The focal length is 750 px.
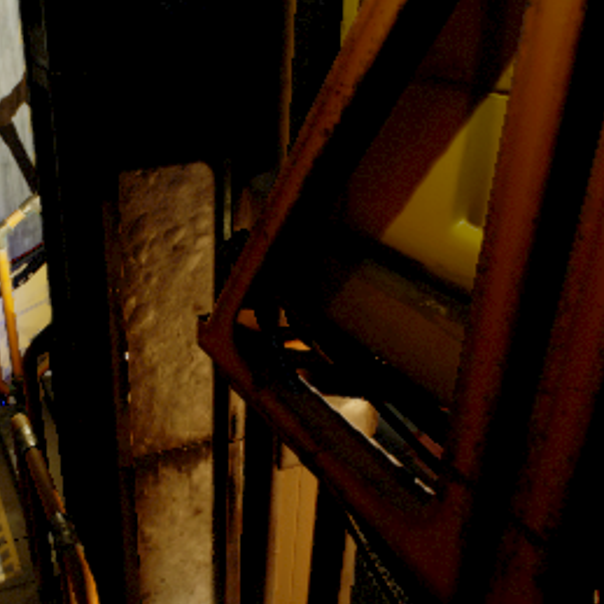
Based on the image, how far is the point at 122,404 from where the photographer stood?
2785mm

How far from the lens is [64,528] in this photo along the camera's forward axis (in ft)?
8.96

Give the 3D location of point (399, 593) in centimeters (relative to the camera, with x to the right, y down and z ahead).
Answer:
(150, 485, 1258)

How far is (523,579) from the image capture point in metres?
1.27

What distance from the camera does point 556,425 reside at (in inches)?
46.0

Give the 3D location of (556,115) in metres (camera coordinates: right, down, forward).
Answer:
(0.31, -0.23, 1.10)

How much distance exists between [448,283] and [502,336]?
0.35m

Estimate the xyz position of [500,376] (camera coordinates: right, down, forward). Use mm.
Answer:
(288, 123, 1248)

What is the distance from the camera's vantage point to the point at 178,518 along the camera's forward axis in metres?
3.22

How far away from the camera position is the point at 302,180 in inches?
65.7

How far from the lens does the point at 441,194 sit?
1.55m

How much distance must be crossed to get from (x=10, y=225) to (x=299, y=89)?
3.63 meters

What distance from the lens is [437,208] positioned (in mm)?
1566

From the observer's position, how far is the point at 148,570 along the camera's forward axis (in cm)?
324
